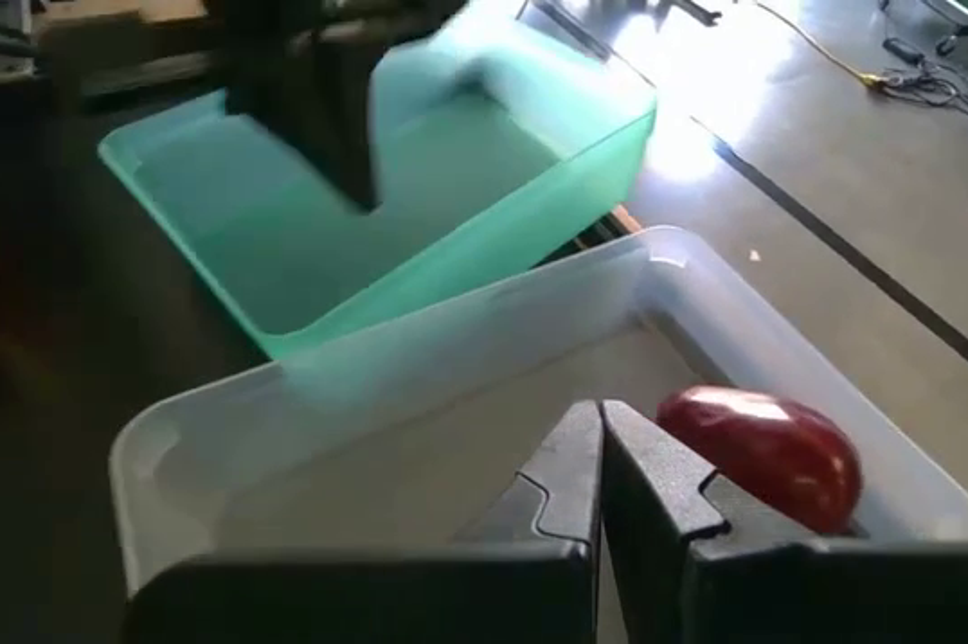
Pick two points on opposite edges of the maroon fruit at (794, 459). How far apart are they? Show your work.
True span ≈ 7.7 cm
Endpoints: (679, 392), (861, 498)
Span in pixels = √((861 − 679)² + (498 − 392)²) = 211 px
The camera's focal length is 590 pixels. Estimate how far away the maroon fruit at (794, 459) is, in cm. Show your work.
Distance from the camera = focal length × true span / span in pixels = 590 × 7.7 / 211 = 21.5 cm
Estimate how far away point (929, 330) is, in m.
1.58
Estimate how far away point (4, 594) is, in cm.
22.2
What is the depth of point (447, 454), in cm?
27.7
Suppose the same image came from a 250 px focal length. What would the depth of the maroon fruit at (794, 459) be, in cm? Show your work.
Distance from the camera = focal length × true span / span in pixels = 250 × 7.7 / 211 = 9.1 cm
